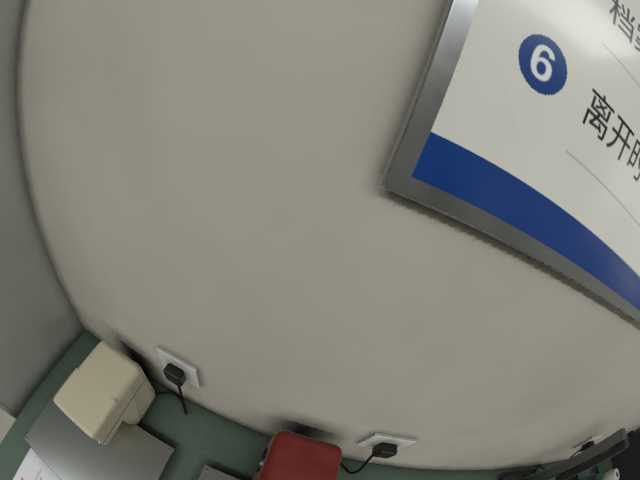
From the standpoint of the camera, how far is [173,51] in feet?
0.456

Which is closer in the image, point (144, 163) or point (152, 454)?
point (144, 163)

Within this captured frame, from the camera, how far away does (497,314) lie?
191 millimetres

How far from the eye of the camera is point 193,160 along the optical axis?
0.182 meters

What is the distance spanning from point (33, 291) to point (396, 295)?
2.353 ft

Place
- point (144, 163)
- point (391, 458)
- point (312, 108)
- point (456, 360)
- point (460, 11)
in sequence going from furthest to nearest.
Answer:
point (391, 458), point (456, 360), point (144, 163), point (312, 108), point (460, 11)

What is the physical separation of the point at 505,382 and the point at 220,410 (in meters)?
0.555

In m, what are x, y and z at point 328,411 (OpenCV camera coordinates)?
(0.013, 0.261, 0.347)

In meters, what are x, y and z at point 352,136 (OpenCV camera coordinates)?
(0.019, -0.062, 0.150)

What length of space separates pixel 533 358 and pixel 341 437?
37.2cm

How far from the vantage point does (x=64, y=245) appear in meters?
0.323

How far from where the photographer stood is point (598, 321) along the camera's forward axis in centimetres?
16.5

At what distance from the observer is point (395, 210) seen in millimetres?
168

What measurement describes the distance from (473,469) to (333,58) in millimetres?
964

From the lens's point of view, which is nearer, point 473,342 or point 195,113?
point 195,113

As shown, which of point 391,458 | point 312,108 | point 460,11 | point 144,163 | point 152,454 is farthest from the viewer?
point 391,458

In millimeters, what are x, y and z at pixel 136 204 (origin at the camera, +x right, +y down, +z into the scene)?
(-184, -36, 221)

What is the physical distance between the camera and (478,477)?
0.453 metres

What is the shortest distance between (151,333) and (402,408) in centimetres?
40.5

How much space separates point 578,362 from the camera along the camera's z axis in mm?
199

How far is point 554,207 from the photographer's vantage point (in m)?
0.123

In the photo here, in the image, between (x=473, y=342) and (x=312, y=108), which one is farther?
(x=473, y=342)

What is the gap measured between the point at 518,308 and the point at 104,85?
428 millimetres
